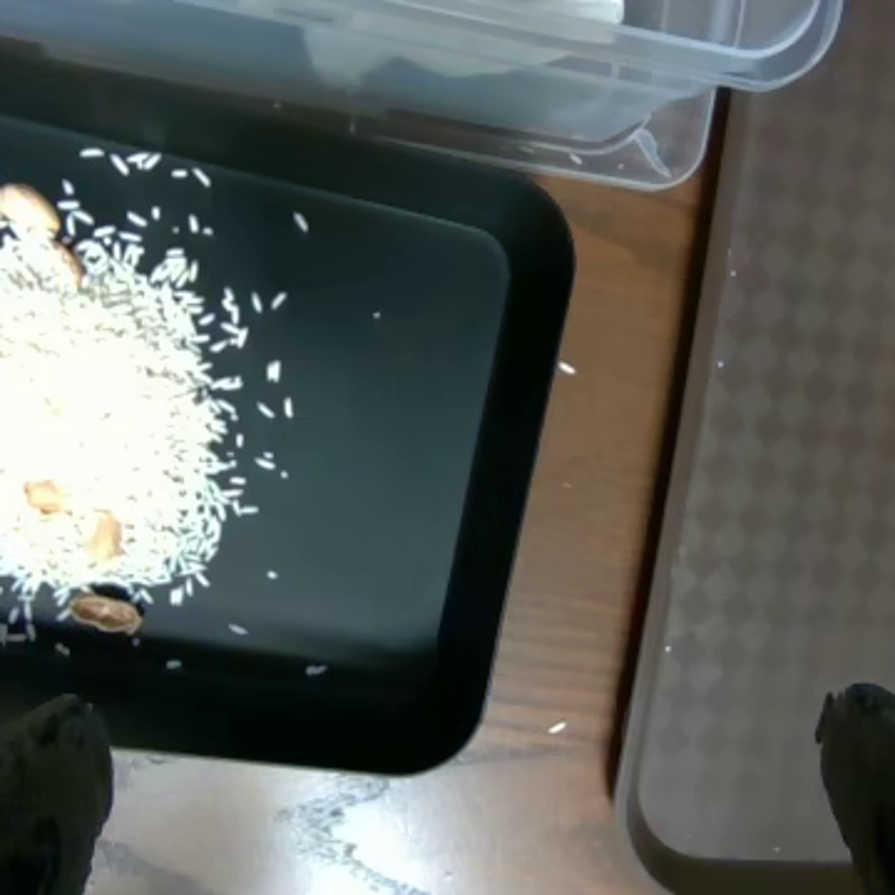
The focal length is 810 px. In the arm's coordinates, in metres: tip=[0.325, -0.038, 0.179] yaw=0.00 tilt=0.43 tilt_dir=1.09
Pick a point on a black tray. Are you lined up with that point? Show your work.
Black tray: pixel (421, 274)
Spot straight below the gripper: (343, 507)
Error right in the picture ≈ 0.026 m
Error up in the picture ≈ 0.078 m
Picture right, in the arm's axes = (cos(yaw), sin(yaw)) = (cos(0.00), sin(0.00)) = (1.000, 0.000)
Picture up, in the arm's axes = (-sin(yaw), cos(yaw)) = (0.000, 1.000)
Move = error right * picture right + error up * picture up = 0.026 * (1.000, 0.000) + 0.078 * (0.000, 1.000) = (0.026, 0.078) m
New position = tip + move = (0.325, -0.038) + (0.026, 0.078) = (0.351, 0.040) m
Length of the move = sqrt(0.026^2 + 0.078^2) = 0.082 m
Lined up (within 0.02 m)? 0.082 >= 0.02, so no
